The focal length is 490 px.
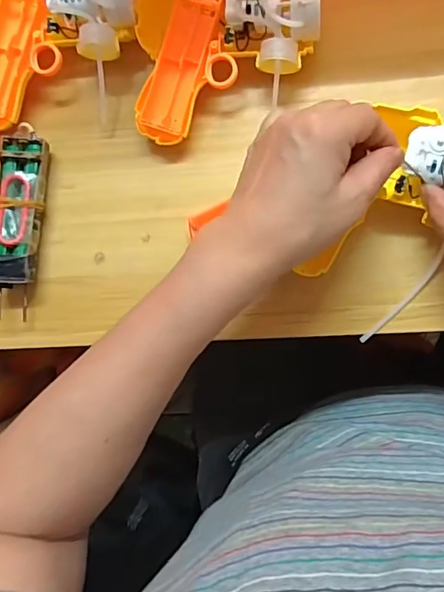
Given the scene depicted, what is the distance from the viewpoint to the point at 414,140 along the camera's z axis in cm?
30.6

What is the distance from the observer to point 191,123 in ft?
1.211

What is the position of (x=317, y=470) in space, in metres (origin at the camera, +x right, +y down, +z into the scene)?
(0.057, 0.102, 0.297)

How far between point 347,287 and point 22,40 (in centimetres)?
30.9

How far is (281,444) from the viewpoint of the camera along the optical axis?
400 mm

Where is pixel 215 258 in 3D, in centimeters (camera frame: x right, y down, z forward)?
(-0.3, -2.1, 26.4)

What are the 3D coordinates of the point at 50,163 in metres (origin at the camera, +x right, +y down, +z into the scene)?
(-0.134, -0.105, 0.390)

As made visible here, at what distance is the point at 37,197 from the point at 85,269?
6.4 centimetres

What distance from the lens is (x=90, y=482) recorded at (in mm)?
286

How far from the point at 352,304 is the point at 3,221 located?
0.862 ft

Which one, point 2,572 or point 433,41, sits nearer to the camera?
point 2,572

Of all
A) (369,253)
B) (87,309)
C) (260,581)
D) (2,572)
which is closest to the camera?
(260,581)

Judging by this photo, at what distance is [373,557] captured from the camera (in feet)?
0.747

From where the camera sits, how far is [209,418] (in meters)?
0.559

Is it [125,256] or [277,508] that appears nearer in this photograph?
[277,508]

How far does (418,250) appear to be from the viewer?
0.339 m

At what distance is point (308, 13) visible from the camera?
31.6 cm

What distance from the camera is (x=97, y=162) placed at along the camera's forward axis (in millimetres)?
385

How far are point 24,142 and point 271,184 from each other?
0.733 feet

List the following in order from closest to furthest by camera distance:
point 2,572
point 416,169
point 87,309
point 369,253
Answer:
point 2,572 < point 416,169 < point 369,253 < point 87,309

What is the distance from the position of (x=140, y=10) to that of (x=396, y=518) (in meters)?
0.367

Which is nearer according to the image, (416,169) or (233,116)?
(416,169)

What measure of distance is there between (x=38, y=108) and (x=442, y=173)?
310 millimetres
